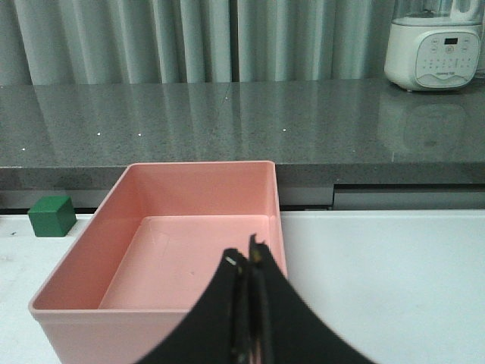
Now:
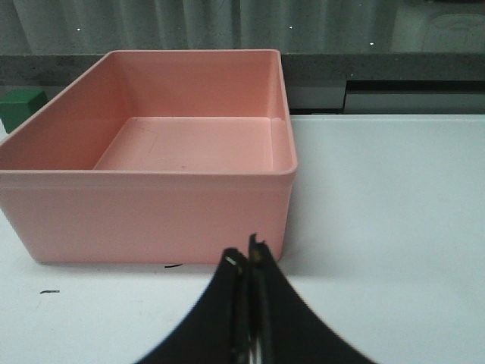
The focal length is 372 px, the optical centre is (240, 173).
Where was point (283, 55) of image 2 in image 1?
[278, 165]
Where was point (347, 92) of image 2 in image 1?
[335, 191]
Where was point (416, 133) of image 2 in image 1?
[397, 231]
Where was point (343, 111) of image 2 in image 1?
[333, 206]
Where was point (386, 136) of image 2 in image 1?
[371, 236]
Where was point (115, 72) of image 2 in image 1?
[133, 182]
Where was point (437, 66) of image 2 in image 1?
[411, 172]
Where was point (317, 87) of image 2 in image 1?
[309, 189]
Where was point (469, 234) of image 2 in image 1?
[440, 342]
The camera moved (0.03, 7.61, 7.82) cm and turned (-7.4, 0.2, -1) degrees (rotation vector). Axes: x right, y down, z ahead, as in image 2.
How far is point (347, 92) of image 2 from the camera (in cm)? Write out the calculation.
Match in image 1: (335, 191)
Lens distortion: small
With the camera's turn undone = (335, 191) rotated by (7.4, -0.2, 1) degrees = (334, 145)
Shift in y = 145 − 92 = 53 px
Pixels from centre = 145 − 173 = -28 px
Depth = (focal length × move down − pixels from centre × move ahead) / shift = (372 × 7.61 − (-28) × 7.82) / 53 = (2830.92 − (-218.96)) / 53 = 3049.88 / 53 = 57.5 cm
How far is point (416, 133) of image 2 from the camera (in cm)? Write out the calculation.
Match in image 1: (397, 231)
Lens distortion: small
With the camera's turn undone = (397, 231) rotated by (7.4, -0.2, 1) degrees = (393, 185)
Shift in y = 185 − 133 = 52 px
Pixels from centre = 185 − 173 = 12 px
Depth = (focal length × move down − pixels from centre × move ahead) / shift = (372 × 7.61 − 12 × 7.82) / 52 = (2830.92 − 93.84) / 52 = 2737.08 / 52 = 52.6 cm
